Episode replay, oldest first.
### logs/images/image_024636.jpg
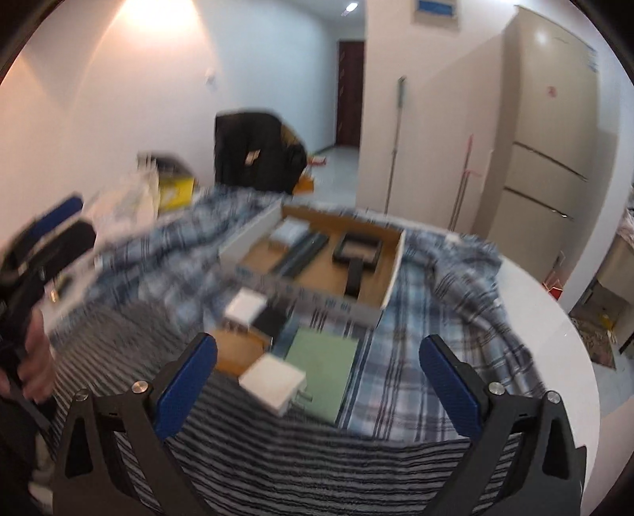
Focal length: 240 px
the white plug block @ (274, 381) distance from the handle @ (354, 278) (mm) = 163
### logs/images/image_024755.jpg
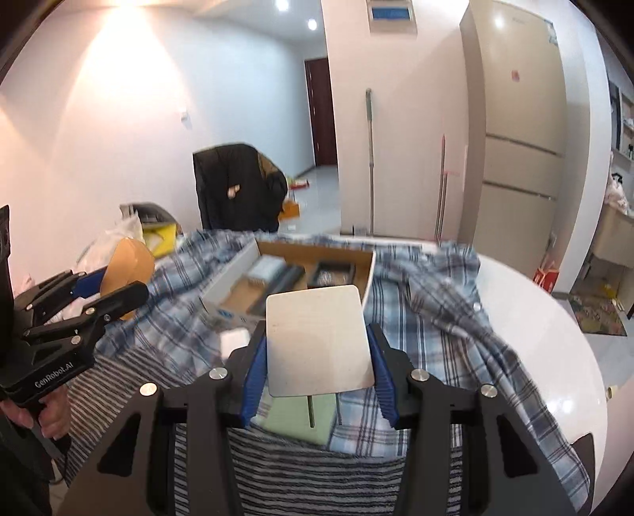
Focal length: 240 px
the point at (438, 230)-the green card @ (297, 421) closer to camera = green card @ (297, 421)
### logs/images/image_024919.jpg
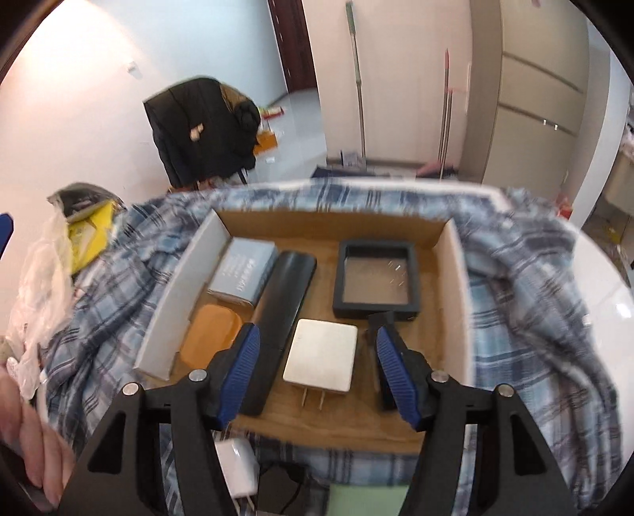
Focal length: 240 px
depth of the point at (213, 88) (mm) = 956
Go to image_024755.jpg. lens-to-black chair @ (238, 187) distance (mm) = 1486
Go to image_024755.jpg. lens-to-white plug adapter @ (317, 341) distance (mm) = 102
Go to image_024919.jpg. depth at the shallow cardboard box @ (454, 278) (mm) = 168
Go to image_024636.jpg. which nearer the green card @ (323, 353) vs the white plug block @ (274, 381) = white plug block
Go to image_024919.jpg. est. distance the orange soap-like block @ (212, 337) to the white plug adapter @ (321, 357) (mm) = 90
